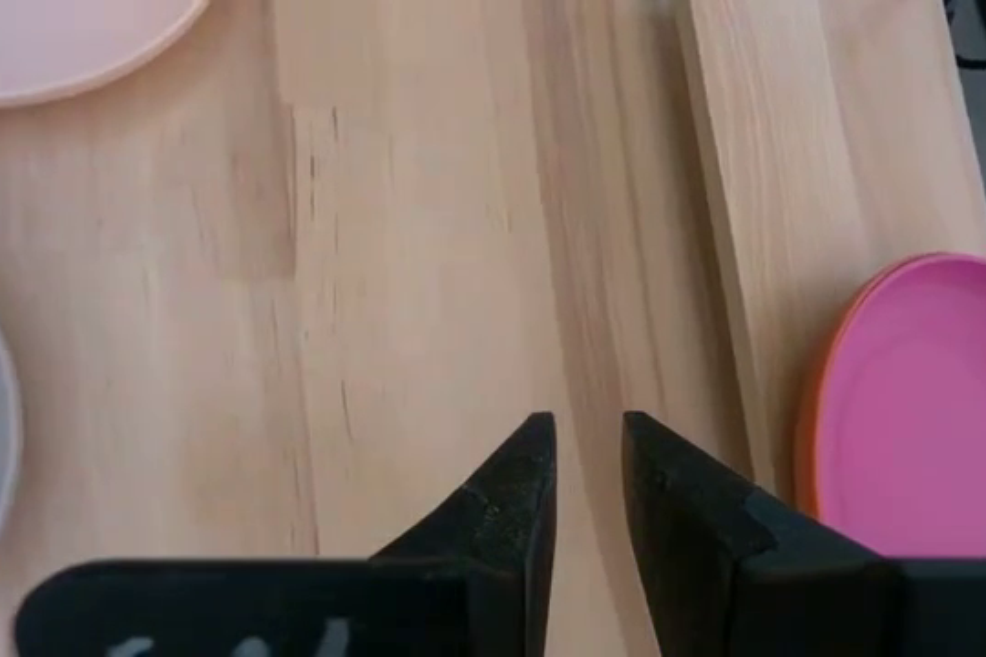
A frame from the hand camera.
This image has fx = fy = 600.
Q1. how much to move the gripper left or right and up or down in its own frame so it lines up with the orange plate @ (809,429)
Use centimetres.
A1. Right 9.5 cm, then down 6.2 cm.

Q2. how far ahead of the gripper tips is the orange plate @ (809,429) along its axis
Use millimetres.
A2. ~109 mm.

